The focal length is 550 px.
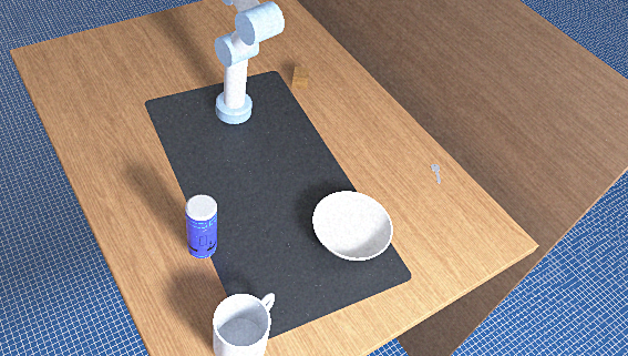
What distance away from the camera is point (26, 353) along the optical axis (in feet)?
5.46

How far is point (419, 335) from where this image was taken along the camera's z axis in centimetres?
175.4

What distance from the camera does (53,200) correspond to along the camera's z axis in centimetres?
201.0

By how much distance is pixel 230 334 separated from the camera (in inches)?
35.78

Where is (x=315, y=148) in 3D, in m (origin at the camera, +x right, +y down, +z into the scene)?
(0.002, -0.066, 1.198)

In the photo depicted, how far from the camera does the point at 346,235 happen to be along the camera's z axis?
1.06 metres

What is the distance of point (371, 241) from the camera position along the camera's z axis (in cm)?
106.3

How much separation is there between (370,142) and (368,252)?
29.4 centimetres

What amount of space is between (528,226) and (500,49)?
38.4 centimetres

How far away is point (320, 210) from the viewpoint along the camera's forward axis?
1062 mm

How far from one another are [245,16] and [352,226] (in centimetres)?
44.7

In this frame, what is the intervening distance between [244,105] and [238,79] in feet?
0.29

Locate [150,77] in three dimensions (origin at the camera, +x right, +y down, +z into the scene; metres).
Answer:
(-0.386, -0.238, 1.259)

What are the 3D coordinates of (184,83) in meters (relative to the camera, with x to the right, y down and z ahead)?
(-0.305, -0.221, 1.262)

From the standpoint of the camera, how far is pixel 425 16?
121.5cm

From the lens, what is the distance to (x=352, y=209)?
109.5 cm

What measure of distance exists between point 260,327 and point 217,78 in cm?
63.2
